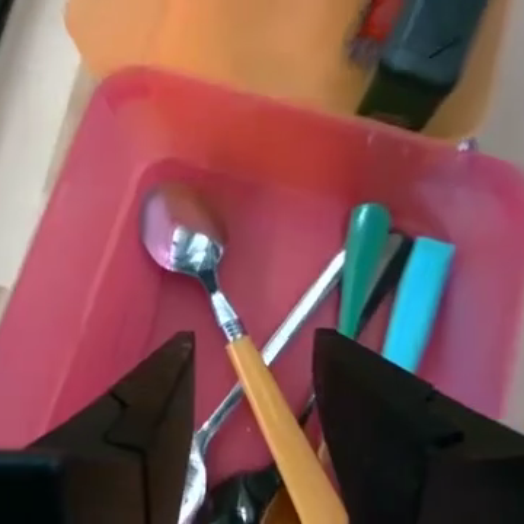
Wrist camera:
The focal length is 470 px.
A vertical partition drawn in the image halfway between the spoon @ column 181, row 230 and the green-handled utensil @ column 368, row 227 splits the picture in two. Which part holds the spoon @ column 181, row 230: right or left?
left
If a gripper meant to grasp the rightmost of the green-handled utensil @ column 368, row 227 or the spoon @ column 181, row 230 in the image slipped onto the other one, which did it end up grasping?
the spoon
